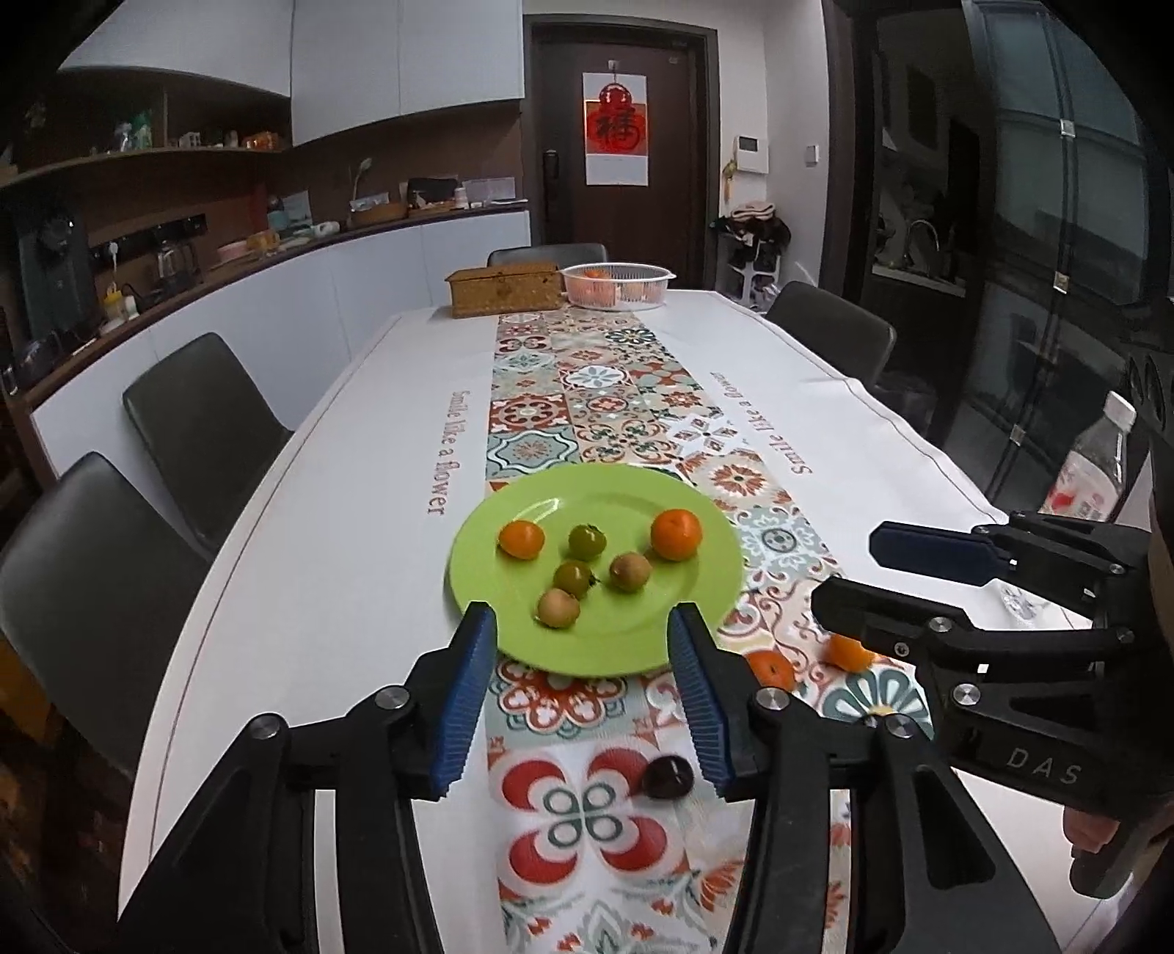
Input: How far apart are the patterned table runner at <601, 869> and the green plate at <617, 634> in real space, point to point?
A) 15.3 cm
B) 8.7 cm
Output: A
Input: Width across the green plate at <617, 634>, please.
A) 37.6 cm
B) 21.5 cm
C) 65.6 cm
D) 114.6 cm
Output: B
